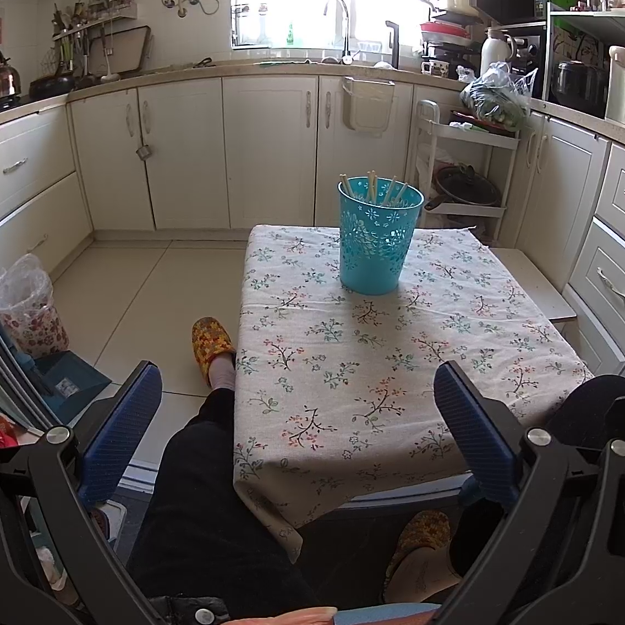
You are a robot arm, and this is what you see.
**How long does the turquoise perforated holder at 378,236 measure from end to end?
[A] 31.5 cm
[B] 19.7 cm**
B

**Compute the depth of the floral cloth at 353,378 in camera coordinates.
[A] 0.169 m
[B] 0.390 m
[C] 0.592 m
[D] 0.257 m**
B

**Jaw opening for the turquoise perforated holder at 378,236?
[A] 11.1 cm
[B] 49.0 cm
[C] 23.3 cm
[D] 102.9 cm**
A

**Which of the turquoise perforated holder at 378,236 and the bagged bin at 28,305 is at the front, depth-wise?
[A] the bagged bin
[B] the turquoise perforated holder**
B

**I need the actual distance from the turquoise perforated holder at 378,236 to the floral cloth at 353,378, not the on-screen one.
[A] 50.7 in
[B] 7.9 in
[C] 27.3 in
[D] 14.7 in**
B

